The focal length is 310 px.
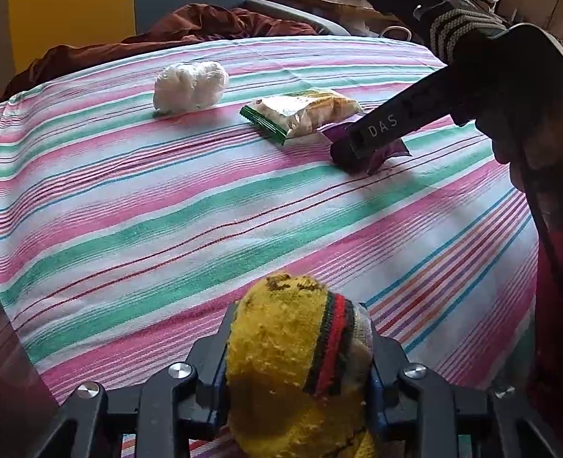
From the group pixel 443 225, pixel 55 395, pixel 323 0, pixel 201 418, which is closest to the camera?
pixel 201 418

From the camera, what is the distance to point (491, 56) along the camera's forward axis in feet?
0.301

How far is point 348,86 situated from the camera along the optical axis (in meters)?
0.350

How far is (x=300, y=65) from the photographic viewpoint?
0.378m

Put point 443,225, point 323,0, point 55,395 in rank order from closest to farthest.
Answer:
point 55,395 < point 443,225 < point 323,0

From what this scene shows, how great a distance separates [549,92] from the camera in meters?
0.079

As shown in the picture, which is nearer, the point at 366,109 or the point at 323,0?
the point at 366,109

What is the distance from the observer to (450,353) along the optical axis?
132 mm

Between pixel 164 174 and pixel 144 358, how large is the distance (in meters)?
0.125

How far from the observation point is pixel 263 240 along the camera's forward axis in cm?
16.9

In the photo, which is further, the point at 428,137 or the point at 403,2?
the point at 428,137

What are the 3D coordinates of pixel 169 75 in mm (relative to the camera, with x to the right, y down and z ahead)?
(-101, -135, 242)

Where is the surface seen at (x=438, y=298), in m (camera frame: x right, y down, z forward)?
(0.086, 0.038, 0.153)

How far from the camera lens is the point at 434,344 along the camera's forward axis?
13.5 cm

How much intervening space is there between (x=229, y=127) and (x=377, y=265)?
0.164 meters

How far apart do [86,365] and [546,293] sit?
0.263 m

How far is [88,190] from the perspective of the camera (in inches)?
7.08

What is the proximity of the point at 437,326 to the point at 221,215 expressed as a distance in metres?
0.134

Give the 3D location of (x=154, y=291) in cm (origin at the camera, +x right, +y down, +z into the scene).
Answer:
(-6.1, 3.0, 14.0)

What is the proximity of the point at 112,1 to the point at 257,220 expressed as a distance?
897mm

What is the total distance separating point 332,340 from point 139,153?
195mm

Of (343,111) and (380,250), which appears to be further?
(343,111)

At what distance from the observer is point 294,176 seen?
211 millimetres
